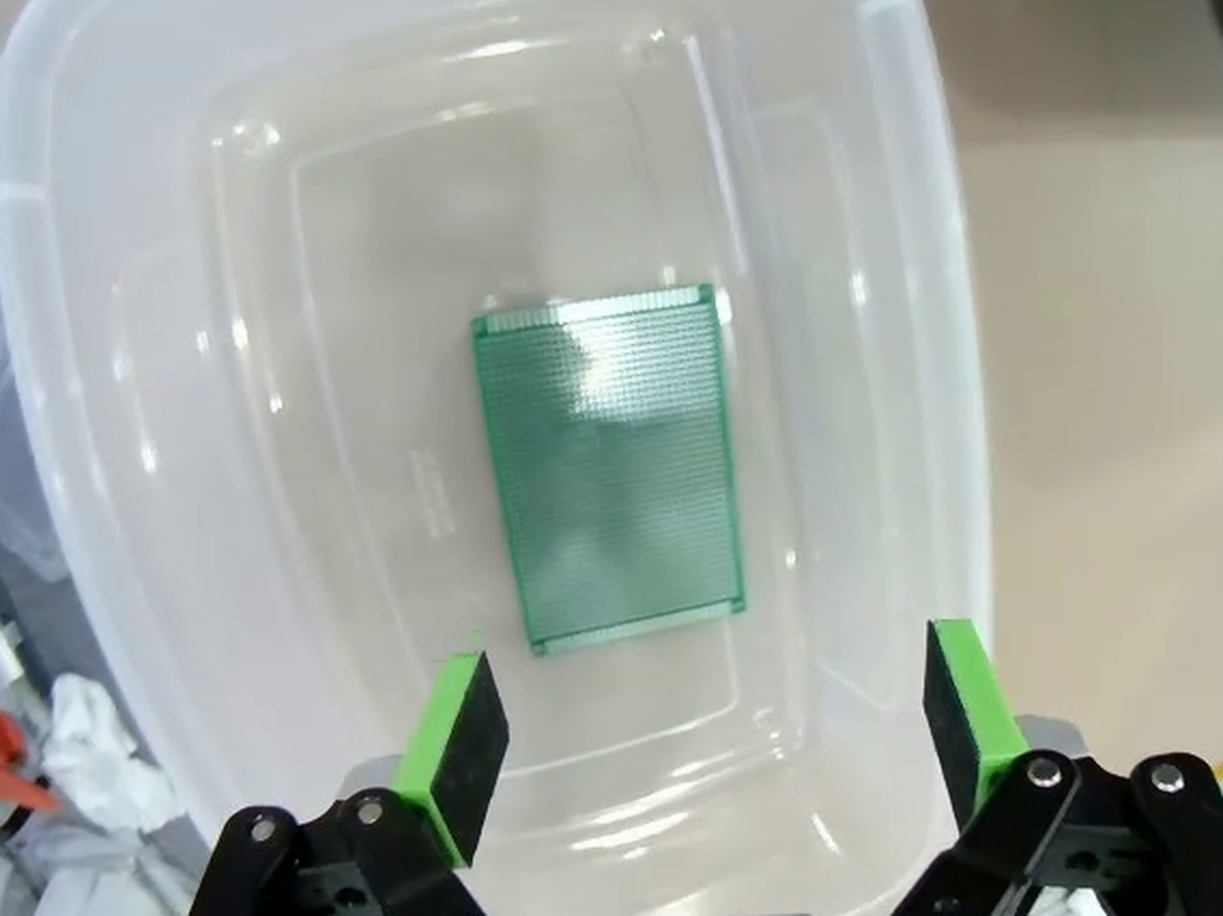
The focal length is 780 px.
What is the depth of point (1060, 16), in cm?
27.7
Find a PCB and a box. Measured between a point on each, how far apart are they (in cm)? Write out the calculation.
PCB: at (613, 469), depth ≈ 26.6 cm
Box: at (130, 618), depth ≈ 14.7 cm
Difference in the image plane ≈ 11.0 cm
Depth difference = 26.6 − 14.7 = 11.9 cm
Total distance = √(difference in the image plane² + depth difference²) = √(11.0² + 11.9²) = 16.2 cm
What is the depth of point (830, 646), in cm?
28.8
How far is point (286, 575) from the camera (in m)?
0.246
